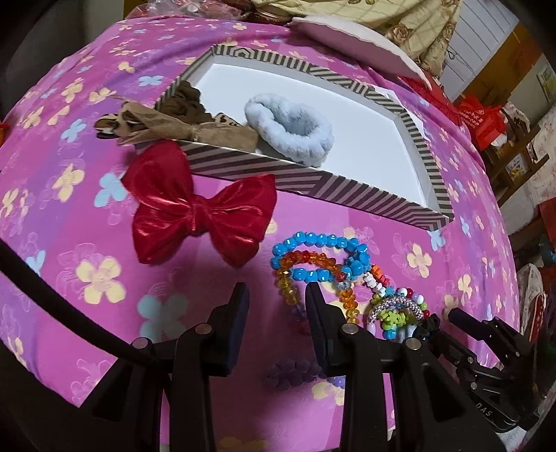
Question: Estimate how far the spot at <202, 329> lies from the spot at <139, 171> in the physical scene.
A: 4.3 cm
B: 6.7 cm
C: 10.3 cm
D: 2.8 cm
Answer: C: 10.3 cm

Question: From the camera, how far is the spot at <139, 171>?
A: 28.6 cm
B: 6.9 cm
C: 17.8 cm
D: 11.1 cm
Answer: D: 11.1 cm

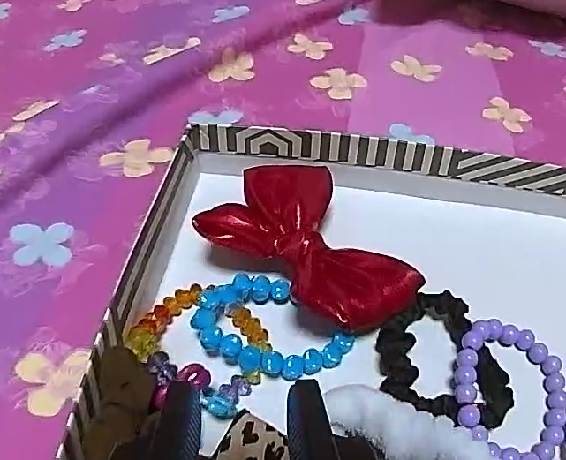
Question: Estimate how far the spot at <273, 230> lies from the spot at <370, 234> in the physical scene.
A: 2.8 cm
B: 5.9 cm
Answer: B: 5.9 cm

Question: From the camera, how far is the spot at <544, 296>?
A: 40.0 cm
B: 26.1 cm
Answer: B: 26.1 cm

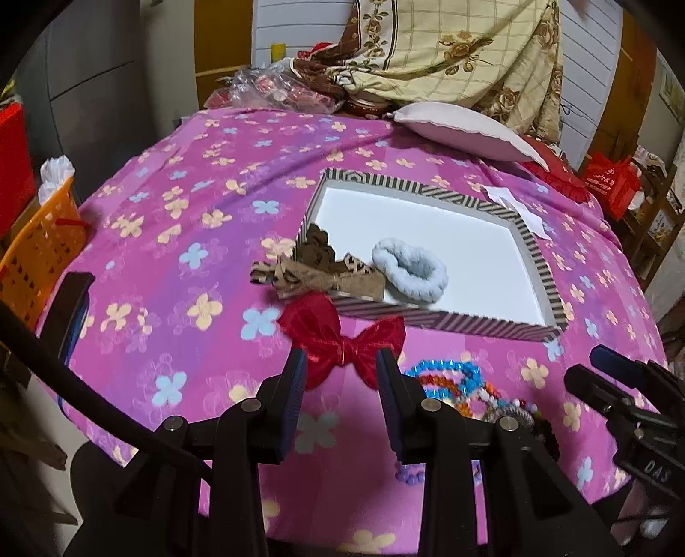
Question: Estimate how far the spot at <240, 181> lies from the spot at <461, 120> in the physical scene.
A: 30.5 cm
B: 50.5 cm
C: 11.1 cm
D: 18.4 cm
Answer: B: 50.5 cm

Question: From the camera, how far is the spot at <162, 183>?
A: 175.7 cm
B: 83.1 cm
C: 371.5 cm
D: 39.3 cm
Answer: D: 39.3 cm

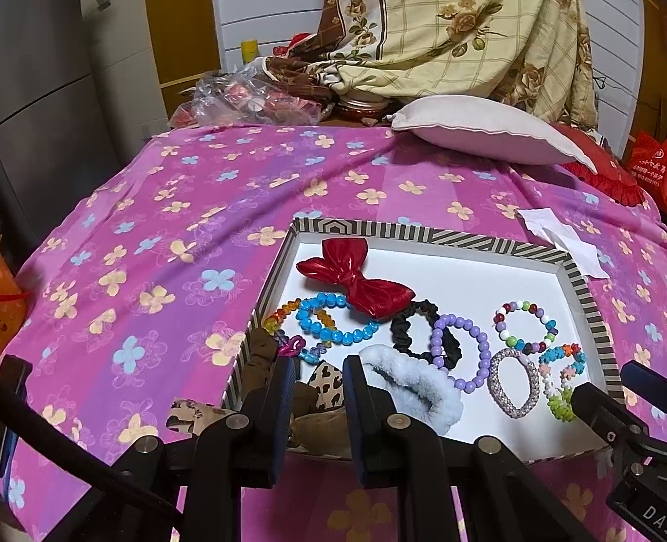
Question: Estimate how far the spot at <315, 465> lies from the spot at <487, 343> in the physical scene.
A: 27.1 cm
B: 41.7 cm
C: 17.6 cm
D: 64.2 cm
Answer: C: 17.6 cm

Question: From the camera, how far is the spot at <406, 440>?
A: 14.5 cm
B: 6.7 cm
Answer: B: 6.7 cm

